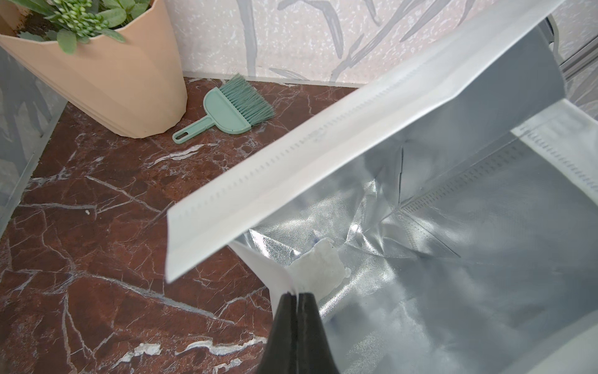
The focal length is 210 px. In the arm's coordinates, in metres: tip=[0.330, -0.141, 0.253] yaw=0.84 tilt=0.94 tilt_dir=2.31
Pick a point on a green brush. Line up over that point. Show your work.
Green brush: pixel (226, 110)
Going straight down, the gripper lands at: (274, 300)
Gap right in the picture ≈ -0.115 m
Gap up in the picture ≈ 0.326 m
Picture right, in the arm's axes = (cos(yaw), sin(yaw)) = (cos(0.84), sin(0.84)) = (0.667, 0.745)
Picture up, in the arm's axes = (-sin(yaw), cos(yaw)) = (-0.745, 0.667)
Move = gap right × picture right + gap up × picture up = -0.115 × (0.667, 0.745) + 0.326 × (-0.745, 0.667) = (-0.320, 0.132) m
Goal = tip + move = (0.330, -0.141) + (-0.320, 0.132) = (0.010, -0.009) m
Length of the move = √((-0.320)² + 0.132²) = 0.346 m
Lined up already (within 0.02 m)? 0.346 ≥ 0.02, so no
